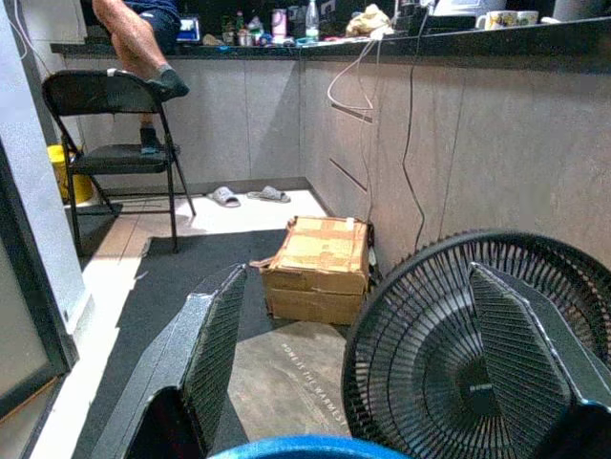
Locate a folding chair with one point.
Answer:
[109,133]

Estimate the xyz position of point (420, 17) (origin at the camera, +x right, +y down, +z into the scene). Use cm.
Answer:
(28.1, -53.6, 98.6)

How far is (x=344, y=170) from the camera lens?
5.290 ft

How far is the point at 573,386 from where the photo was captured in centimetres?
6.7

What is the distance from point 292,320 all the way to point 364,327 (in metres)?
0.833

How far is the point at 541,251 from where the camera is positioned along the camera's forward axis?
15.98 inches

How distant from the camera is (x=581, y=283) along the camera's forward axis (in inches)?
16.13

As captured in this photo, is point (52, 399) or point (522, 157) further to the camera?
point (52, 399)

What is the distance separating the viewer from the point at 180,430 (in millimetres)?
71

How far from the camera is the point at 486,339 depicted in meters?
0.098

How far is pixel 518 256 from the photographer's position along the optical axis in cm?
41.0

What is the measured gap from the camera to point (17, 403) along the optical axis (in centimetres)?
92.9

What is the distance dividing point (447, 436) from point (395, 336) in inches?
5.08

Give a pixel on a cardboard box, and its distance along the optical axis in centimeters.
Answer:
(321, 268), 114.1 centimeters

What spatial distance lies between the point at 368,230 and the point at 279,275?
40.6 centimetres

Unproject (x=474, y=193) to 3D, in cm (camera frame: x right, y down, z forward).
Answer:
(34.5, -7.4, 81.9)

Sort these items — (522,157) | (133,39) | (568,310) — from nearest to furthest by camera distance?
(568,310) → (522,157) → (133,39)

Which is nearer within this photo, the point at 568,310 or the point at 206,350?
the point at 206,350

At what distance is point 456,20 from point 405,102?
0.796ft
